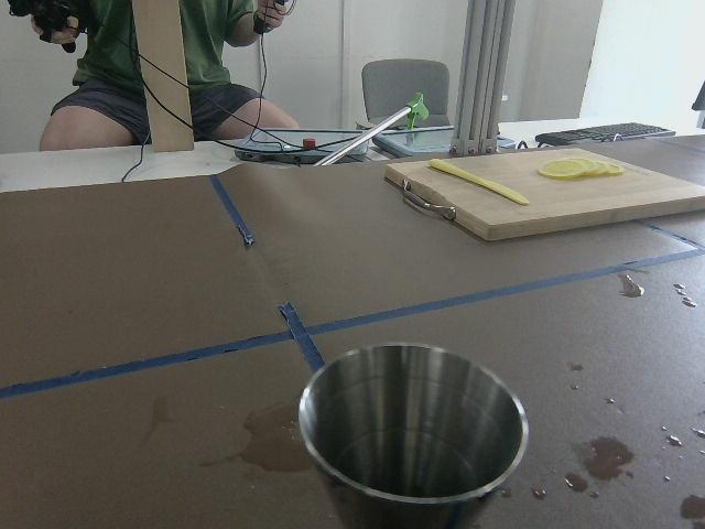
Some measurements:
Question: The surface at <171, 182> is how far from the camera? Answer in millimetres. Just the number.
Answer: 641

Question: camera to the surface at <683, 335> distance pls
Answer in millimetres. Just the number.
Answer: 348

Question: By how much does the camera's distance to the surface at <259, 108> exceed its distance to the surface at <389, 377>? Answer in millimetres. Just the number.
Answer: 1347

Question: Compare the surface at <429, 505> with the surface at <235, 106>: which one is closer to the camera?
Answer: surface at <429, 505>

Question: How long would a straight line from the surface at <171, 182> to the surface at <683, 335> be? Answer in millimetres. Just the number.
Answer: 560

